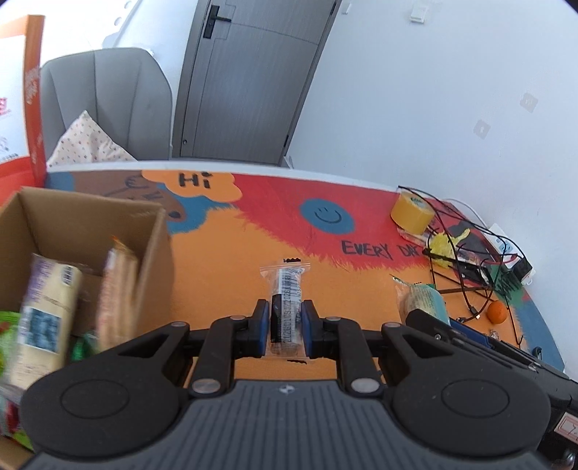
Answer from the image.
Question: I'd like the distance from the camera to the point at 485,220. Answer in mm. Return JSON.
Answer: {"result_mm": 667}

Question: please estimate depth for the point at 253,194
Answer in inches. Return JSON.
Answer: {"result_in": 16.7}

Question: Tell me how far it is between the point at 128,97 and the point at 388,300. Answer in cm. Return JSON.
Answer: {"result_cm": 86.4}

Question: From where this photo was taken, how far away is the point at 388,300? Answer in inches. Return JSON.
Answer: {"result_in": 13.1}

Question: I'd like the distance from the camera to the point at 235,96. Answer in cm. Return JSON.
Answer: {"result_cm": 164.9}

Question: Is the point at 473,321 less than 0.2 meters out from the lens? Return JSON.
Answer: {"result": false}

